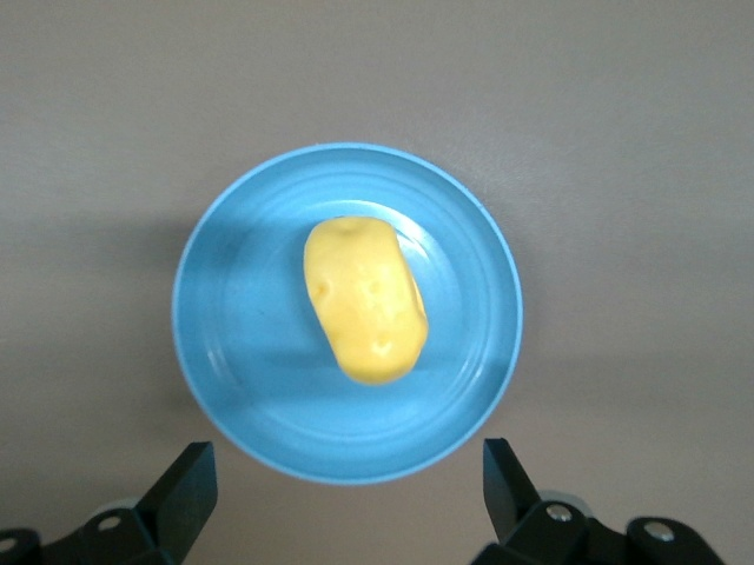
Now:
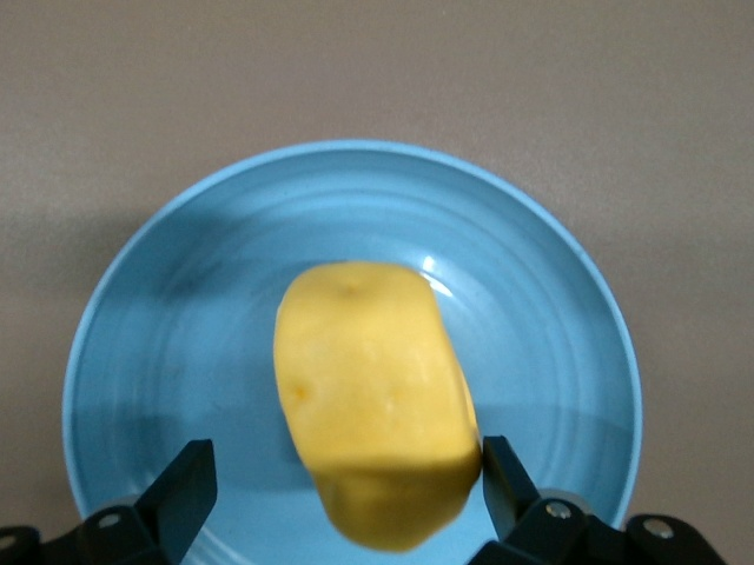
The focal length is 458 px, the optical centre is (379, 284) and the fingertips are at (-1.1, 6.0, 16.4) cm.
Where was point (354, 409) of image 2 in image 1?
[351, 296]
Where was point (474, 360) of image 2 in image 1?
[425, 280]
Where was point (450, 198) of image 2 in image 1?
[405, 177]
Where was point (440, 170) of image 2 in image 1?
[396, 159]
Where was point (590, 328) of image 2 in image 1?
[493, 258]
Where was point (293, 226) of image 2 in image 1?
[309, 197]
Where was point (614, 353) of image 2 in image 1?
[506, 273]
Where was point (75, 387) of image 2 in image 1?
[180, 315]
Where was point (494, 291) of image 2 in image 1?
[435, 235]
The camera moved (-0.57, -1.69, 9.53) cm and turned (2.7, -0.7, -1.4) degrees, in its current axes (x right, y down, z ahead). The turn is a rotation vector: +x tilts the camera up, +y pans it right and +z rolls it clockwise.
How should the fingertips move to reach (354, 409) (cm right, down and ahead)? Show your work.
Same point in image 1: (351, 296)
Lens distortion: small
Without the rotation = (351, 296) rotated by (-2.7, 0.7, 1.4) degrees = (356, 317)
Parallax in y = 317 - 409 = -92 px
Pixels from centre = 317 - 284 = 33 px
Depth = (focal length · move down - pixels from centre · move ahead) / parallax = (458 · (-1.69) - 33 · 9.53) / (-92) = (-774.02 - 314.49) / (-92) = -1088.51 / (-92) = 11.8 cm
Right of the camera = (x - centre x) · depth / focal length = (354 - 379) · 11.8 / 458 = -0.6 cm
Down from the camera = (y - centre y) · depth / focal length = (409 - 284) · 11.8 / 458 = 3.2 cm
From the fingertips = (right, down, depth) - fingertips = (-0.6, 3.2, 11.8) - (-1.1, 6.0, 16.4) = (0.5, -2.8, -4.6) cm
Is that point where the fingertips would close? no
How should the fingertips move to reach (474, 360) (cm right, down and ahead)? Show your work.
Same point in image 1: (425, 280)
Lens distortion: small
Without the rotation = (425, 280) rotated by (-2.7, 0.7, 1.4) degrees = (431, 303)
Parallax in y = 303 - 360 = -57 px
Pixels from centre = 303 - 284 = 19 px
Depth = (focal length · move down - pixels from centre · move ahead) / parallax = (458 · (-1.69) - 19 · 9.53) / (-57) = (-774.02 - 181.07) / (-57) = -955.09 / (-57) = 16.8 cm
Right of the camera = (x - centre x) · depth / focal length = (474 - 379) · 16.8 / 458 = 3.5 cm
Down from the camera = (y - centre y) · depth / focal length = (360 - 284) · 16.8 / 458 = 2.8 cm
From the fingertips = (right, down, depth) - fingertips = (3.5, 2.8, 16.8) - (-1.1, 6.0, 16.4) = (4.6, -3.2, 0.4) cm
Is that point where the fingertips would close? no
